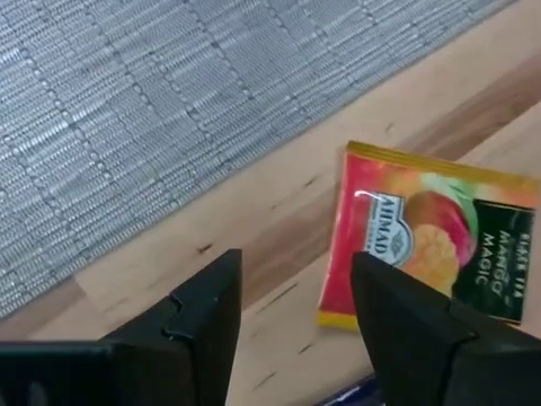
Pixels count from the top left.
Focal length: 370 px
<question>What's the camera depth reading for the point at (254, 107)?</question>
<answer>Approx. 12.7 cm</answer>
<question>Which sits closer to the camera, the orange-and-red tea sachet at (426, 244) or the point at (423, 334), in this frame?</question>
<answer>The point at (423, 334)</answer>
<question>How far into the scene is the point at (238, 115), counting from the camera?</question>
<answer>Approx. 12.6 cm</answer>
<question>In this picture, how far from the camera is the point at (379, 182)?</question>
<answer>Approx. 12.7 cm</answer>
<question>Checking: how far is the point at (462, 178) from my camera right now?</question>
<answer>Approx. 13.3 cm</answer>
